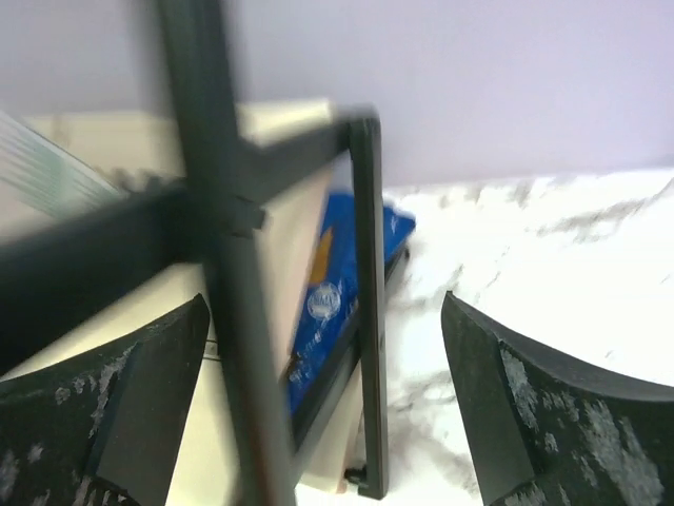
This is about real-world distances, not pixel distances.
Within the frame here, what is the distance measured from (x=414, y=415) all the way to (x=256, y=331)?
0.294 metres

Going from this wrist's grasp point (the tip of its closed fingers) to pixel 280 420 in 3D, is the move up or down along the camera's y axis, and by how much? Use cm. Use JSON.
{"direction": "down", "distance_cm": 4.8}

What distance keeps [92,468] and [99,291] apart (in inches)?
1.70

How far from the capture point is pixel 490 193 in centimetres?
46.2

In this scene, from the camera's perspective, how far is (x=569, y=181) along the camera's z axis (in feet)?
1.445

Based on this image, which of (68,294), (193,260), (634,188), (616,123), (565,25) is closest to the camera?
(68,294)

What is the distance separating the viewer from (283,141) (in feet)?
0.528

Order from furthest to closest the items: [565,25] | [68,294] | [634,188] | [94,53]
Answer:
[94,53], [634,188], [565,25], [68,294]

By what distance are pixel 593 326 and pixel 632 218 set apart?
120 millimetres

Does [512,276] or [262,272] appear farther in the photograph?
[512,276]

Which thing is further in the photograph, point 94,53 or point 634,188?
point 94,53

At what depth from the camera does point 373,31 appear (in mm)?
393

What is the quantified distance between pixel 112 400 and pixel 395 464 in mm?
352

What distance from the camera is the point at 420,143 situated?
1.542ft

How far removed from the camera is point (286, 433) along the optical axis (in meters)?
0.176

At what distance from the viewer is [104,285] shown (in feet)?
0.350

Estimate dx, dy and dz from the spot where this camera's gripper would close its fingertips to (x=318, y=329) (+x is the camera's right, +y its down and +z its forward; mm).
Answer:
(-13, 45, 215)

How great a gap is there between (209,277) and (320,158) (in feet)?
0.286

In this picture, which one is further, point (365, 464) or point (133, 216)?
point (365, 464)

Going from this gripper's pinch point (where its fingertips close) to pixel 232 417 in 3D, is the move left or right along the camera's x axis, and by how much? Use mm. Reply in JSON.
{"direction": "left", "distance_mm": 36}

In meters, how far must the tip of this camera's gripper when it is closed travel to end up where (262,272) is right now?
0.025

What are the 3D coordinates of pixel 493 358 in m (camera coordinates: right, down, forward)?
(0.038, 0.025, 0.101)

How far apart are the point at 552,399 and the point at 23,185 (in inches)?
10.00

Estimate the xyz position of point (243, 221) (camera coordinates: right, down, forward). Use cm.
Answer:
(-3.1, -1.1, 13.3)

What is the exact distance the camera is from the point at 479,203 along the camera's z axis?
46.0 centimetres

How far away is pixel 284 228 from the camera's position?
240mm

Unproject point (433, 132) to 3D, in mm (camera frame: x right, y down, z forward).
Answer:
(103, -135, 455)
